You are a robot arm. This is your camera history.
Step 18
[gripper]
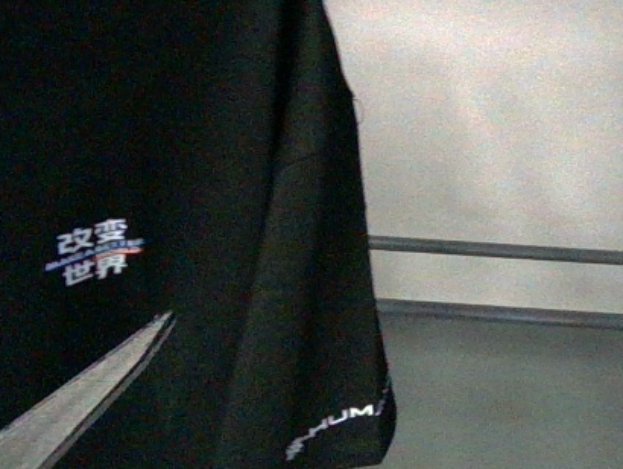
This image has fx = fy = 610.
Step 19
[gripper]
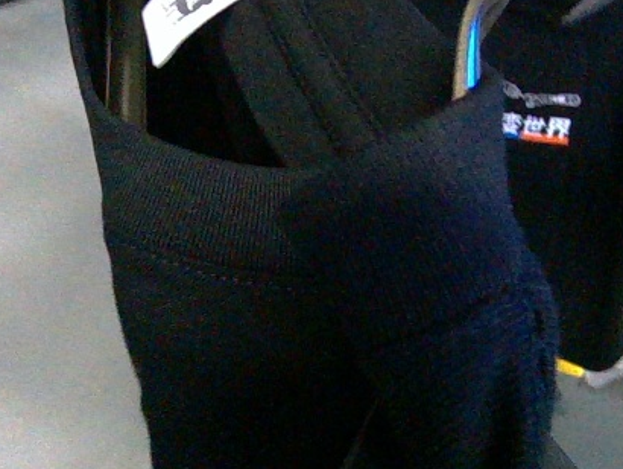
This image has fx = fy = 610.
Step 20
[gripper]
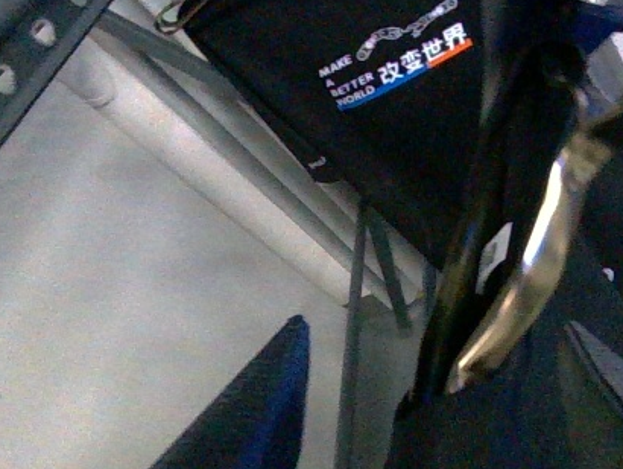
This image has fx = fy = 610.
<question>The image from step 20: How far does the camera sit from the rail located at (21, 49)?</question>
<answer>Approx. 39.3 centimetres.</answer>
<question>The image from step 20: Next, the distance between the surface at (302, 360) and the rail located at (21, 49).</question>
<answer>Approx. 37.0 centimetres.</answer>
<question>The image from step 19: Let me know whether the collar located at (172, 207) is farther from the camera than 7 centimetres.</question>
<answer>Yep.</answer>
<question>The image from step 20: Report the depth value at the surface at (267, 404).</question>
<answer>Approx. 8.1 centimetres.</answer>
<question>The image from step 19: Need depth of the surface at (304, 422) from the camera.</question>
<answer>Approx. 10.1 centimetres.</answer>
